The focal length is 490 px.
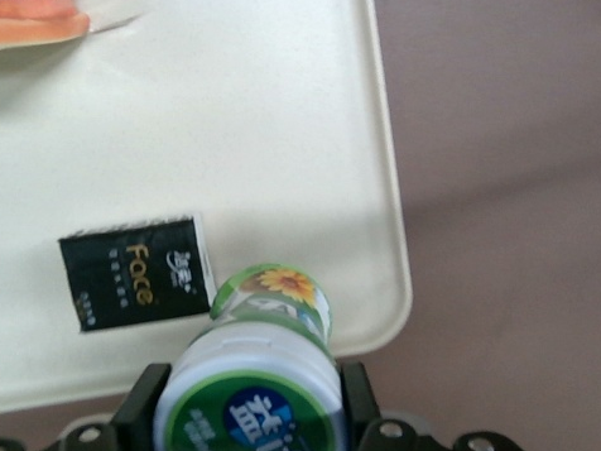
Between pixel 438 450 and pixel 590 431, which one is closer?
pixel 438 450

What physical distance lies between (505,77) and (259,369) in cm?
22.6

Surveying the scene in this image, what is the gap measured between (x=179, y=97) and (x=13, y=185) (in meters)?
0.11

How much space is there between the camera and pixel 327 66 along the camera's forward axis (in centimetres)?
26.3

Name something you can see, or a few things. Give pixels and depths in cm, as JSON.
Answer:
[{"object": "small black packet", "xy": [135, 269], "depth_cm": 25.2}, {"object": "green gum", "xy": [265, 306], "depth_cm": 15.9}]

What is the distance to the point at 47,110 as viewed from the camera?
26.2 centimetres

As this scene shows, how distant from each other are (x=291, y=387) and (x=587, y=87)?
0.25m

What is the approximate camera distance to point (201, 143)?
26.9cm

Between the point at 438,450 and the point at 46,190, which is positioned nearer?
the point at 438,450

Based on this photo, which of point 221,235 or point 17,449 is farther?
point 221,235

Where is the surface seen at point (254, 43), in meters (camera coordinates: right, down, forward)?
(-0.025, -0.098, 0.260)

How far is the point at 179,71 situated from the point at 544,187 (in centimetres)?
21.8

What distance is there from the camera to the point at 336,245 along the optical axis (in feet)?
0.93

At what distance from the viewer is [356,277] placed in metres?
0.29

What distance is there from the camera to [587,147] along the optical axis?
0.920 ft

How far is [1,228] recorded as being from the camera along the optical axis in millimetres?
275

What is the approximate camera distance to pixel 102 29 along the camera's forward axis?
0.26 meters

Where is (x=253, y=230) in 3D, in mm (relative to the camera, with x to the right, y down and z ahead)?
(-27, 3, 280)
